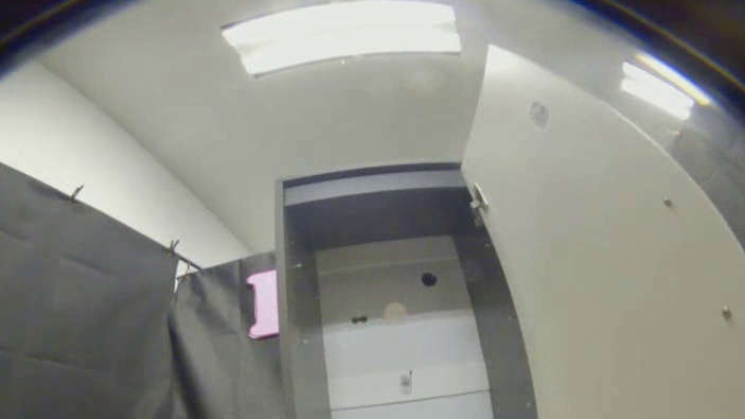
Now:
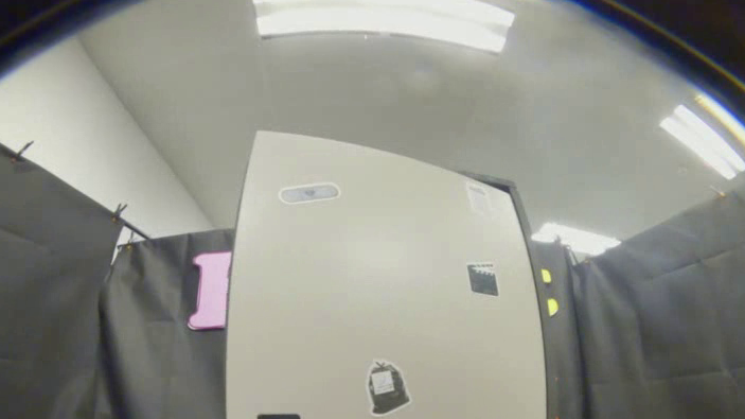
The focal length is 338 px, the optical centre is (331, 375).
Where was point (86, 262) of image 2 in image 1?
[151, 289]
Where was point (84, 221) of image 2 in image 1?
[143, 254]
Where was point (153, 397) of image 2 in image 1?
[228, 398]
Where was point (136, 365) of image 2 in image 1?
[209, 371]
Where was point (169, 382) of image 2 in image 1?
[242, 382]
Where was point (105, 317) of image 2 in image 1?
[174, 332]
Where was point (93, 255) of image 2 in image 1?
[157, 283]
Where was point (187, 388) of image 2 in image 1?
[261, 386]
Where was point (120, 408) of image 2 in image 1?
[196, 412]
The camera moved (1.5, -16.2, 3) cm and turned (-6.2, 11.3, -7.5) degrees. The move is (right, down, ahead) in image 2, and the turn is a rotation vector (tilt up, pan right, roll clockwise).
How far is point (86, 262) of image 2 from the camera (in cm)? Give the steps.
Match in image 1: (151, 289)
Lens distortion: too large to triangulate
Depth: about 95.3 cm
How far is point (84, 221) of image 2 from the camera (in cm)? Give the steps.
Match in image 1: (143, 254)
Lens distortion: too large to triangulate
Depth: about 91.3 cm
